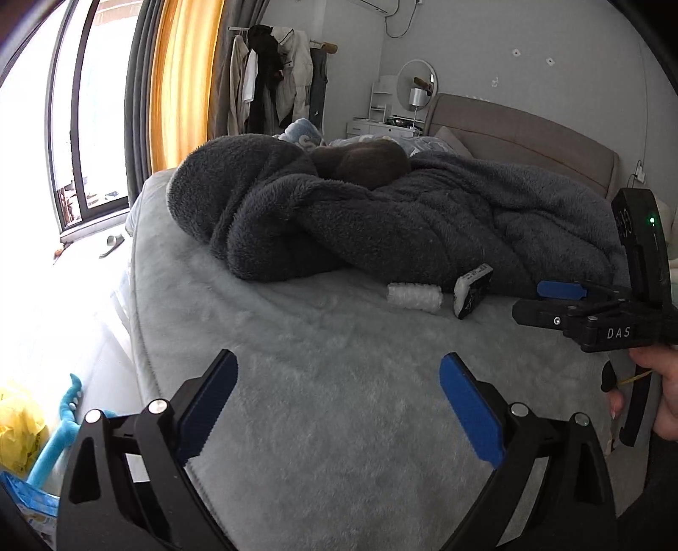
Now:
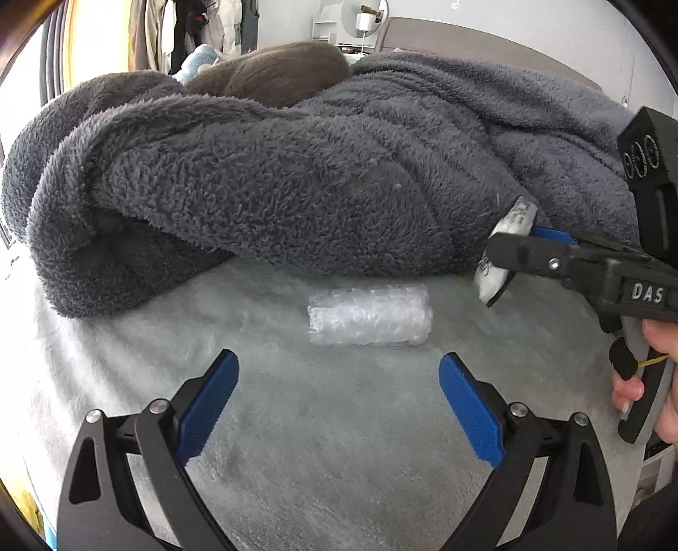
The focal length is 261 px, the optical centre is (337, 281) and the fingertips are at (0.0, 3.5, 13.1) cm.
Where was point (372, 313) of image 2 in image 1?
[415, 292]
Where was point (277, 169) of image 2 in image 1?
[383, 226]
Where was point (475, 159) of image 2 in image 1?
[474, 230]
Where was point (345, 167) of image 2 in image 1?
[408, 229]
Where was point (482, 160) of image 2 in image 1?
[478, 230]
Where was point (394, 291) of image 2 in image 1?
[425, 286]
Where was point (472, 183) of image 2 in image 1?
[469, 242]
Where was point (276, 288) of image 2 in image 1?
[366, 284]
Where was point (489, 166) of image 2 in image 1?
[482, 234]
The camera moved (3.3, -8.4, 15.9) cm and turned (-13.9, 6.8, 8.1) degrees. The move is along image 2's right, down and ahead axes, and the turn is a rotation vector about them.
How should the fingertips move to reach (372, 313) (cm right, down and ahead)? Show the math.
Same point in image 1: (415, 292)
Lens distortion: small
With the camera's turn undone = (415, 292) rotated by (13.9, -6.8, -8.1) degrees = (380, 220)
Parallax in y = 220 - 313 = -93 px
Pixels from centre = 220 - 281 = -61 px
Depth = (focal length · move down - pixels from centre · move ahead) / parallax = (261 · (-8.4) - (-61) · 15.9) / (-93) = (-2192.4 - (-969.9)) / (-93) = -1222.5 / (-93) = 13.1 cm
Right of the camera = (x - centre x) · depth / focal length = (372 - 337) · 13.1 / 261 = 1.8 cm
Down from the camera = (y - centre y) · depth / focal length = (313 - 281) · 13.1 / 261 = 1.6 cm
Offset = (right, down, depth) - fingertips = (1.8, 1.6, 13.1) - (0.0, 3.5, 13.1) = (1.8, -1.9, 0.0) cm
Between the fingers? maybe
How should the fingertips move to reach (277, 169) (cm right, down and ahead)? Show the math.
Same point in image 1: (383, 226)
Lens distortion: too large to triangulate
Estimated depth ≈ 11.2 cm
Right of the camera ≈ -2.8 cm
Down from the camera ≈ -5.2 cm
Offset = (right, down, depth) - fingertips = (-2.8, -5.2, 11.2) - (0.0, 3.5, 13.1) = (-2.8, -8.7, -1.9) cm
Between the fingers? no
